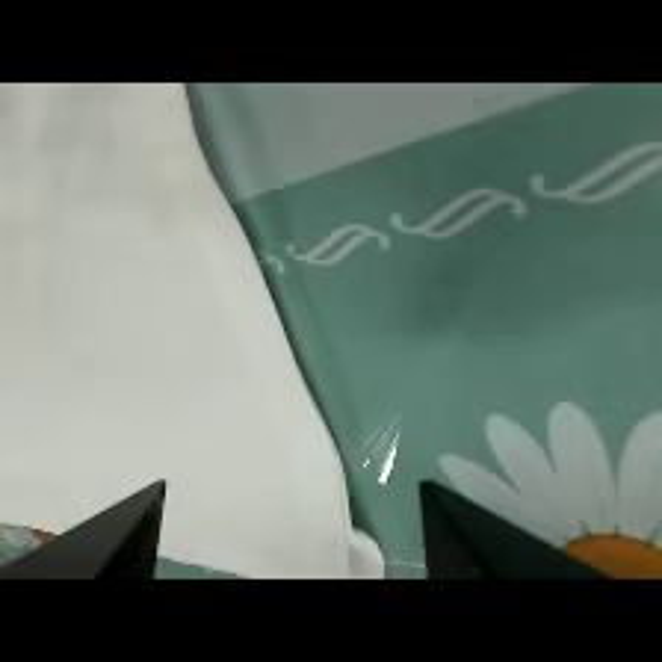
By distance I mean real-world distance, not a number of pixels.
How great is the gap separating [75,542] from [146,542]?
0.097 ft

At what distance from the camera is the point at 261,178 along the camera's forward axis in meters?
0.207

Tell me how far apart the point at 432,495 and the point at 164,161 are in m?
0.135

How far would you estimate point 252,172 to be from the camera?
207mm

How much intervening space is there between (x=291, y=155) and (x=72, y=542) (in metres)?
0.121

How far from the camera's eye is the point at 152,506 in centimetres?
17.8

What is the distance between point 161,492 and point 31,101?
0.490 ft

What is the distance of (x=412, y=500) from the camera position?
0.247m

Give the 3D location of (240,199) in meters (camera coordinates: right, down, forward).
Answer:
(-0.015, -0.053, 0.214)

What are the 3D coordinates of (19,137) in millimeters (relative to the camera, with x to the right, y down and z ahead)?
(-100, -86, 252)

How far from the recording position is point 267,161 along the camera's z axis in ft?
0.664

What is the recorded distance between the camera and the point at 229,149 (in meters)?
0.205

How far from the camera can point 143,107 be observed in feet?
0.706

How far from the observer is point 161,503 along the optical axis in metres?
0.187

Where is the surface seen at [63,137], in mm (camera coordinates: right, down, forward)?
(-79, -82, 240)

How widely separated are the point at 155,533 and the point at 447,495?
0.262ft

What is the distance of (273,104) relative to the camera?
0.191 metres
